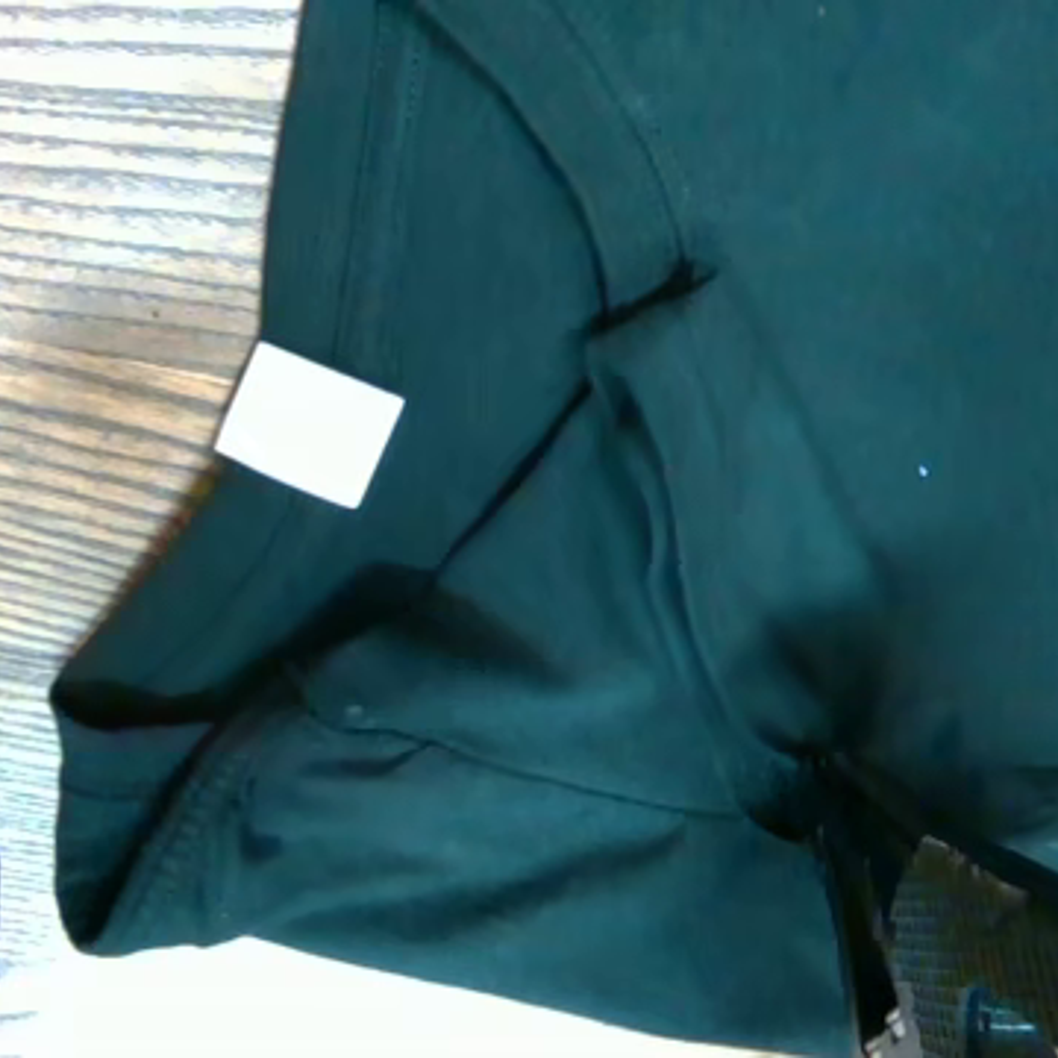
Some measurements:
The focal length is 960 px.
Prompt: How wide is the white label at (x=310, y=427), so I know how far to open the claw? I need it in centimeters. Return JSON.
Response: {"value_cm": 3.5}

Prompt: The white label at (x=310, y=427) from the ribbed collar at (x=642, y=221), distance? I need it in centimeters. Return JSON.
Response: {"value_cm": 8.7}

Prompt: How far into the scene is the white label at (x=310, y=427), counting from the camera? I need it in centimeters. Return JSON.
Response: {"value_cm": 21.6}

